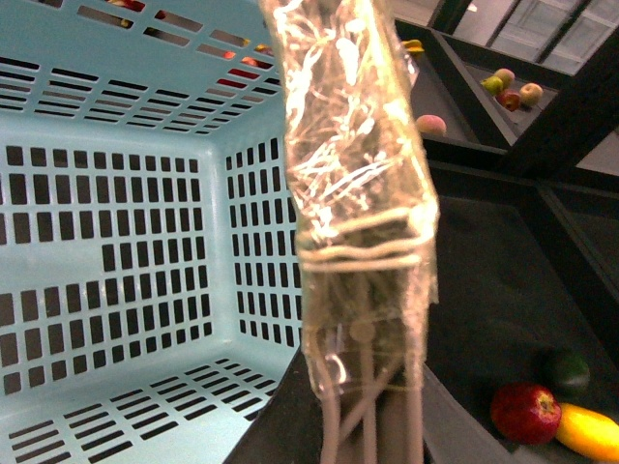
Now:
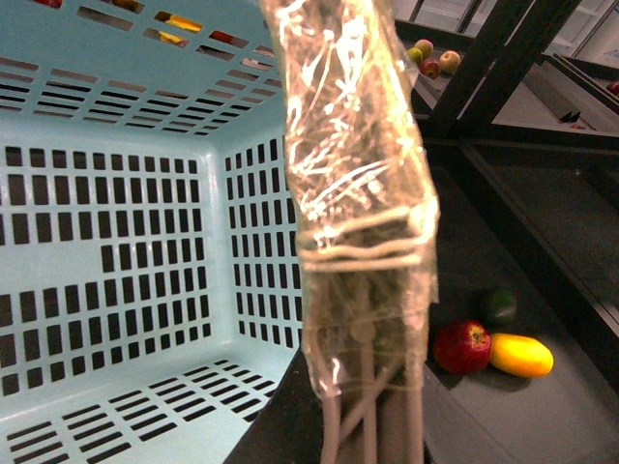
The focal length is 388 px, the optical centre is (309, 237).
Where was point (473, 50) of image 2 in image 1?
[570, 89]
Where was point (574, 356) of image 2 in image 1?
out of view
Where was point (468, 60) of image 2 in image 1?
[564, 98]
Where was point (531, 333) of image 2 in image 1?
[602, 408]
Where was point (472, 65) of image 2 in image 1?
[565, 104]
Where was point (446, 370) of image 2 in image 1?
[503, 435]
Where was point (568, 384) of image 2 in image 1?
out of view
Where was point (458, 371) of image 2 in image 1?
[518, 439]
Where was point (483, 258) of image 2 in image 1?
[551, 313]
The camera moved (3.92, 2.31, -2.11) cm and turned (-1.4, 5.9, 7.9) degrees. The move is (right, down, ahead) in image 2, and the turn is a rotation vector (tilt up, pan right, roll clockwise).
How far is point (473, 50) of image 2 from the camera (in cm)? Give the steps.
Same point in image 1: (570, 89)
Lens distortion: small
Corrected for the turn = (570, 89) rotated by (1.4, -5.9, -7.9) degrees = (496, 57)
Disparity in x = 496 - 473 = 23 px
Pixels from centre = 496 - 309 = 187 px
Depth = (focal length * move right - pixels from centre * move ahead) / disparity = (388 * 3.92 - 187 * (-2.11)) / 23 = (1520.96 - (-394.57)) / 23 = 1915.53 / 23 = 83.3 cm
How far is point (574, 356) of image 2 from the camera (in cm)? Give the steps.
Same point in image 1: out of view, so can't triangulate
Depth ≈ 70.4 cm
